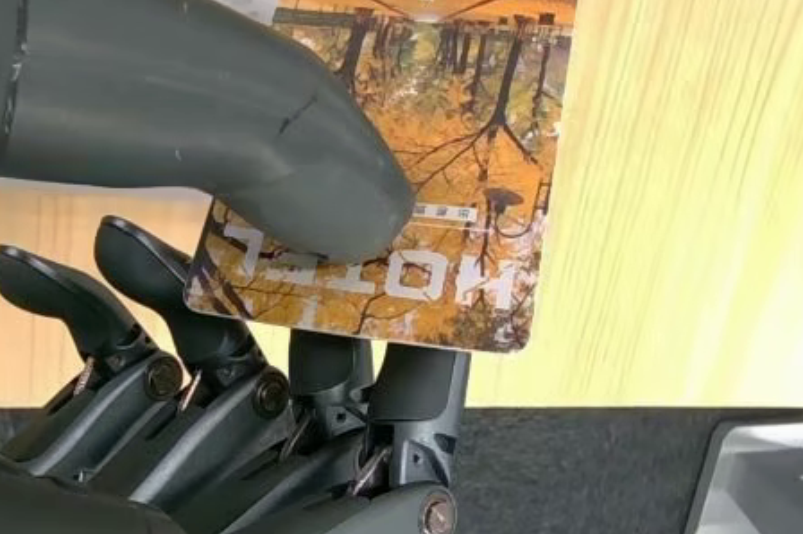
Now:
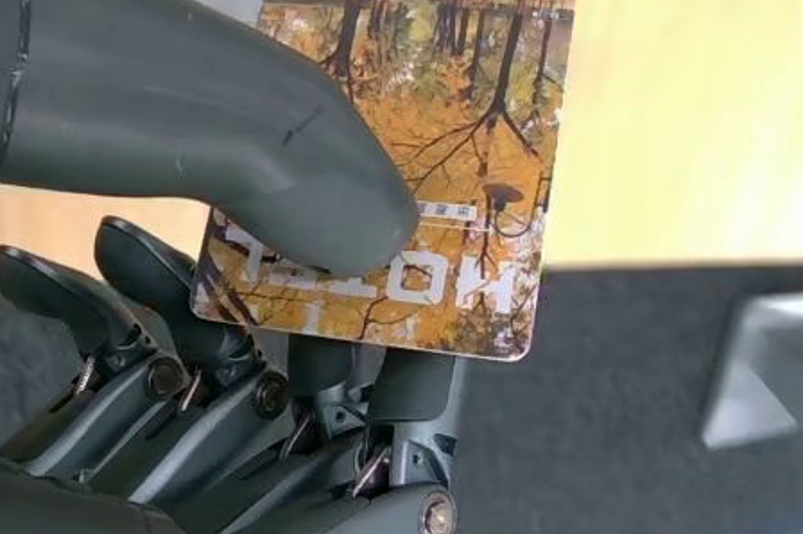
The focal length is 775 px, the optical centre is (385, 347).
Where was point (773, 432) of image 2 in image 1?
out of view
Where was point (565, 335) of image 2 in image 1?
[545, 455]
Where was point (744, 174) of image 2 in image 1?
[706, 323]
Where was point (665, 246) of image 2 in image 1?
[629, 389]
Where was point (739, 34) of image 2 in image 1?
[699, 194]
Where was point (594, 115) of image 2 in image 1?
[559, 263]
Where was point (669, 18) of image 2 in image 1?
[632, 177]
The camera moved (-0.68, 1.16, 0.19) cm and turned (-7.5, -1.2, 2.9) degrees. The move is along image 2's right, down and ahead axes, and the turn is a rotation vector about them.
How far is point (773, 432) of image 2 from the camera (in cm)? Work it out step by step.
Match in image 1: out of view, so can't triangulate
Estimated depth ≈ 161.8 cm
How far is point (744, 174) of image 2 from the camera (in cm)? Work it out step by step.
Match in image 1: (706, 323)
Lens distortion: small
Without the rotation = (706, 323) rotated by (7.5, 1.2, -2.9) degrees = (726, 203)
Shift in y = 203 - 174 = 29 px
Pixels from centre = 203 - 347 = -144 px
Depth = (focal length · move down - pixels from centre · move ahead) / shift = (775 · 1.16 - (-144) · 0.19) / 29 = (899 - (-27.36)) / 29 = 926.36 / 29 = 31.9 cm
